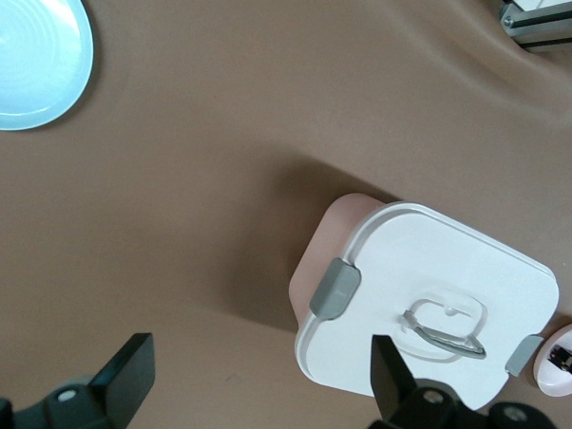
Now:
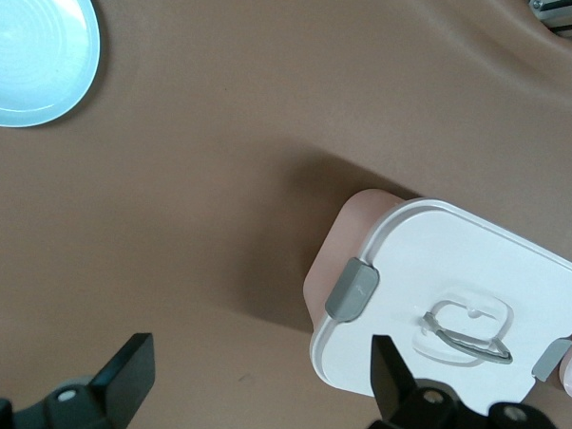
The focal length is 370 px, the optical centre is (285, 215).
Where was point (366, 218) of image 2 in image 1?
[348, 221]
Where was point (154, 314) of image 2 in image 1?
[142, 315]
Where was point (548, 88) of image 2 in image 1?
[520, 100]
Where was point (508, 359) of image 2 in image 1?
[483, 354]
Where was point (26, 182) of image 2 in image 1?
[16, 184]
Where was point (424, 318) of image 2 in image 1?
[403, 316]
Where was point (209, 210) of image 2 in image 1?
[198, 212]
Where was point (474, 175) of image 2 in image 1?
[452, 180]
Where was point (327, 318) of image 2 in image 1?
[311, 316]
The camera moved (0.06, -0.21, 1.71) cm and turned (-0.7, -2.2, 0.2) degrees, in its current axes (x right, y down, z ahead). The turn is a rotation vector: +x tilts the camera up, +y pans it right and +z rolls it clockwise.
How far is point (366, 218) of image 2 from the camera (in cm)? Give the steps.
Same point in image 1: (348, 221)
Lens distortion: small
Corrected for the turn = (348, 221) rotated by (0.7, 2.2, -0.2) degrees = (363, 216)
Shift in x = 363 - 366 = -3 px, too small to triangulate
Depth by eye ~ 40.6 cm
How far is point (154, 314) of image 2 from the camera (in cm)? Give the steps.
Same point in image 1: (142, 315)
Lens distortion: small
Corrected for the turn = (142, 315) rotated by (0.7, 2.2, -0.2) degrees = (159, 309)
Shift in x = 159 - 154 = 5 px, too small to triangulate
Depth by eye ~ 50.2 cm
